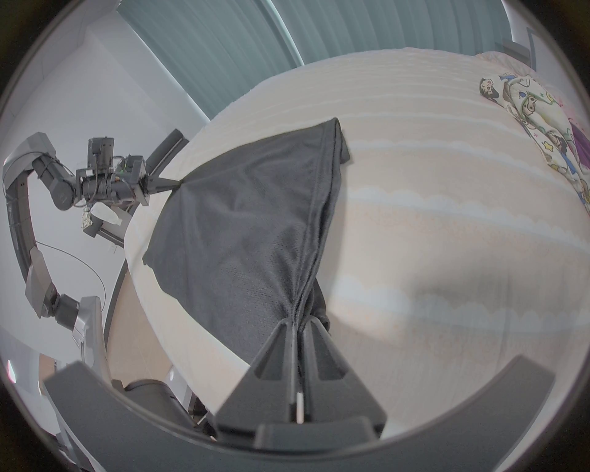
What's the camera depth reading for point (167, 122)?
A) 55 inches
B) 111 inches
A) 55 inches
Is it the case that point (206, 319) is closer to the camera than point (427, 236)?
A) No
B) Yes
A) No
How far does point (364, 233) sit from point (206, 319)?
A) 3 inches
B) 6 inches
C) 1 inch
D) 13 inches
B) 6 inches
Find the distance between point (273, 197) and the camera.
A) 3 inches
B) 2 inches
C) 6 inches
C) 6 inches
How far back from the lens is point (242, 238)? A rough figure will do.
5 inches.
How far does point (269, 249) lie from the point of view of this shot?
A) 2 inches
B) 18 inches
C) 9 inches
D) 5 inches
D) 5 inches
